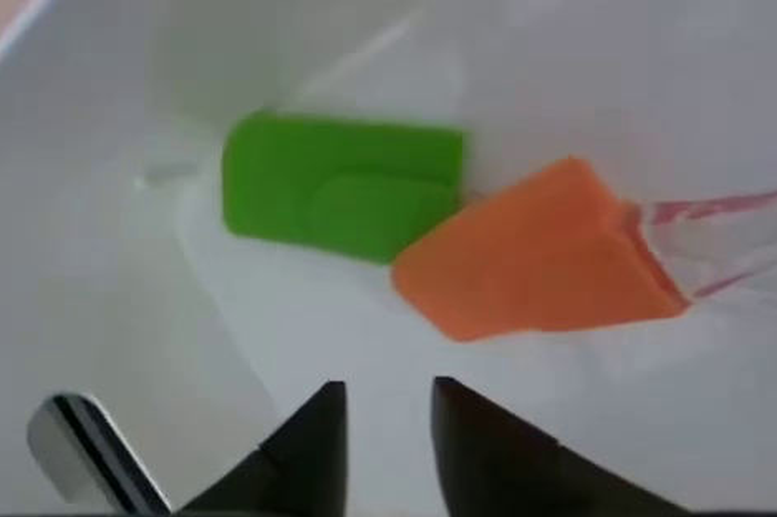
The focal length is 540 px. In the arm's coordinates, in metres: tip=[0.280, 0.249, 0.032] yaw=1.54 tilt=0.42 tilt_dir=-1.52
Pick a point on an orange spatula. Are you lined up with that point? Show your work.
Orange spatula: at (527, 272)
Going straight down, the gripper lands at: (434, 322)
Gap right in the image ≈ 0.022 m
Gap up in the image ≈ 0.021 m
Image right, in the arm's axes = (cos(yaw), sin(yaw)) = (cos(1.54), sin(1.54)) = (0.031, 1.000)
Image up, in the arm's axes = (-sin(yaw), cos(yaw)) = (-1.000, 0.031)
Move = gap right × image right + gap up × image up = 0.022 × (0.031, 1.000) + 0.021 × (-1.000, 0.031) = (-0.020, 0.023) m
Goal = tip + move = (0.280, 0.249) + (-0.020, 0.023) = (0.260, 0.272) m
Length of the move = √((-0.020)² + 0.023²) = 0.030 m
Lined up (within 0.02 m)? 0.030 ≥ 0.02, so no
